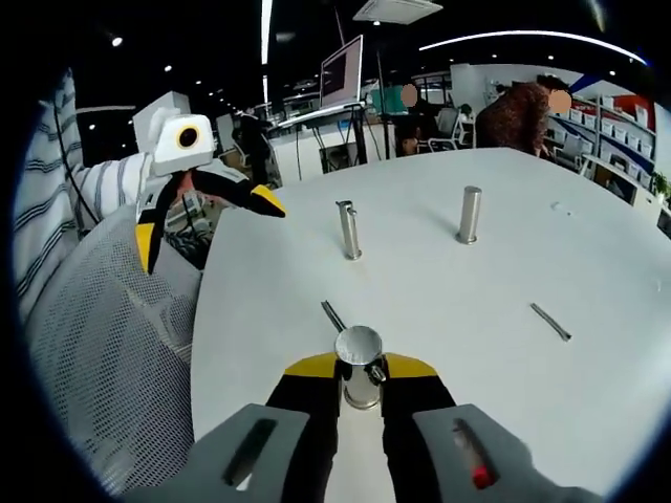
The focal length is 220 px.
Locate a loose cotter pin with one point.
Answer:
(552,322)

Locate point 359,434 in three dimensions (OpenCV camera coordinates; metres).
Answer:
(0.006, 0.106, 0.101)

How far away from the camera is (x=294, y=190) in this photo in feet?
1.57

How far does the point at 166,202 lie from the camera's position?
0.17 m

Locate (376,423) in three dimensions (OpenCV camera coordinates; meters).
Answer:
(0.016, 0.101, 0.106)

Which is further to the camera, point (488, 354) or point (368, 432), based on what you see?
point (488, 354)

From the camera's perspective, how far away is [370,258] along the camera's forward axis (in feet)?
0.79

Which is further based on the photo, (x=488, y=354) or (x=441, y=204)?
(x=441, y=204)

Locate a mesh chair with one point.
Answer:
(114, 346)

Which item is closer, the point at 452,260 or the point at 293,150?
the point at 452,260

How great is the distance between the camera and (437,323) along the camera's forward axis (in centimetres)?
15.9

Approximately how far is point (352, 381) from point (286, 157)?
205.0 centimetres

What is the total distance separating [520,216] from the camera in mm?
267

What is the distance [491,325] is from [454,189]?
0.979 feet

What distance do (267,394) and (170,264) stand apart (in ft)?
0.74

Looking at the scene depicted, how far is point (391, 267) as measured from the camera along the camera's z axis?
22.1cm

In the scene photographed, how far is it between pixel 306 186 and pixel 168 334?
419 mm

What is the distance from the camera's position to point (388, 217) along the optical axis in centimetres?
30.9

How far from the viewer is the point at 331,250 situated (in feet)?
0.85
